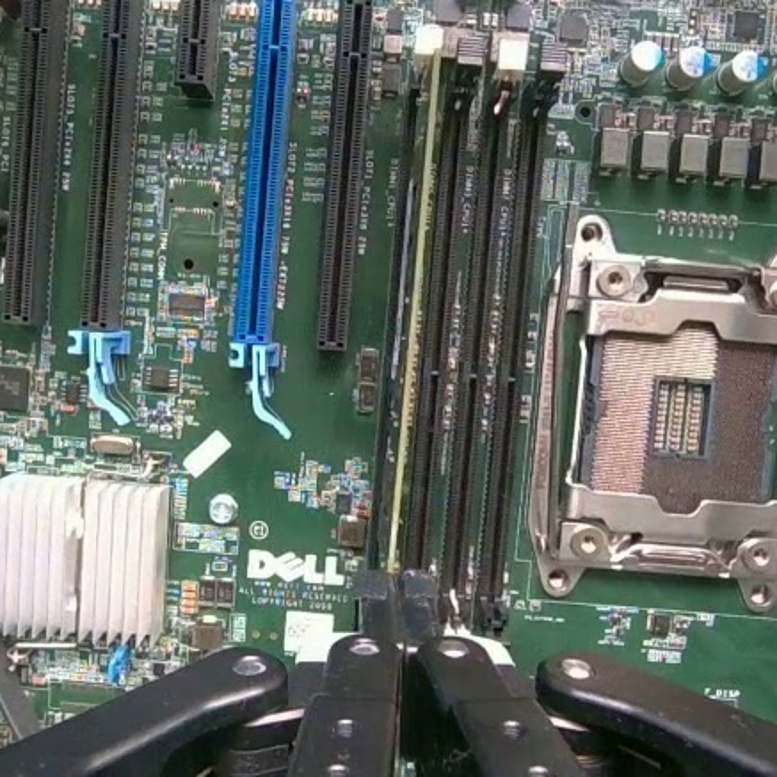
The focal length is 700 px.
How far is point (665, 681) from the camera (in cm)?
9.6
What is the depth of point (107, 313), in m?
0.183
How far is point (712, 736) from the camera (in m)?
0.084
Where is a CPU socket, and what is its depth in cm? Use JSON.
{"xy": [683, 367], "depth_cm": 18.7}
